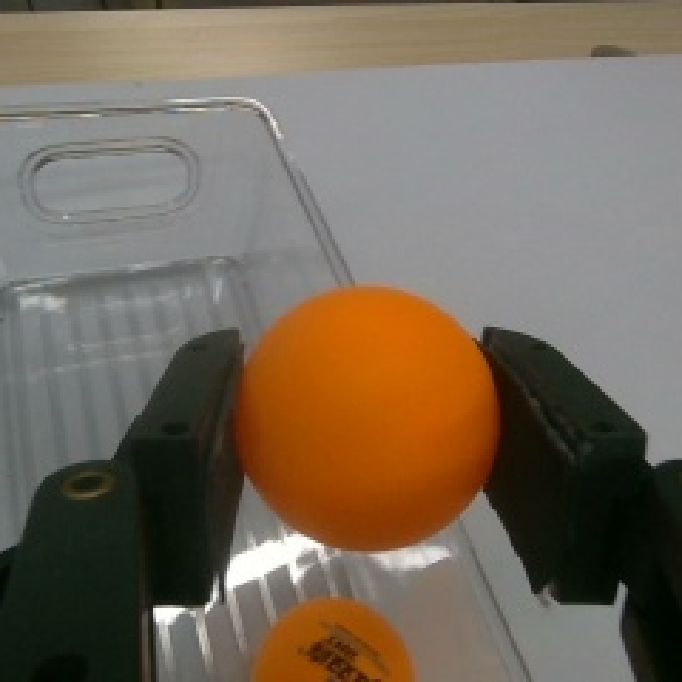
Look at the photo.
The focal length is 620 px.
Distance of the orange ball at (365, 407) from the lens, in meters? Tell me briefly.
=> 0.077 m.
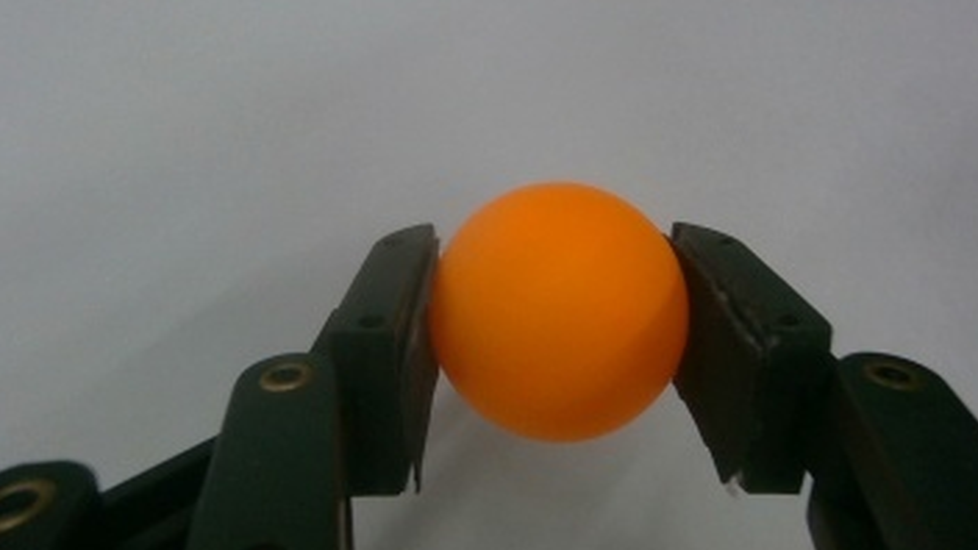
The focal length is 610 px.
Distance of the orange ball from the lens, in meters? Tell me briefly.
=> 0.076 m.
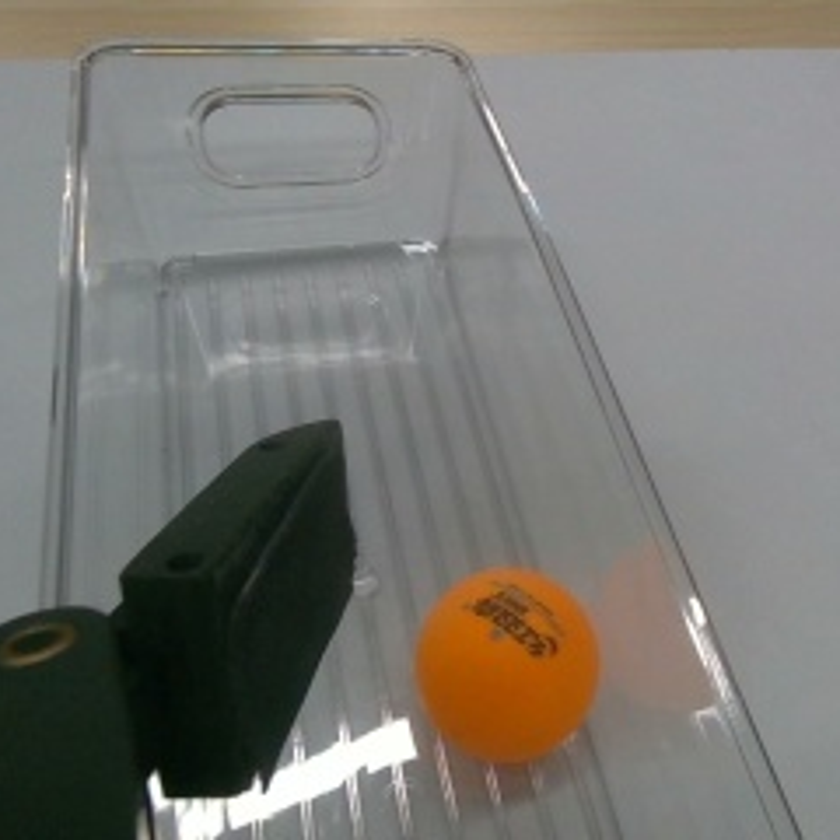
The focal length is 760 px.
Distance of the orange ball at (505, 645) from the lens, in meters? Tell me briefly.
=> 0.151 m.
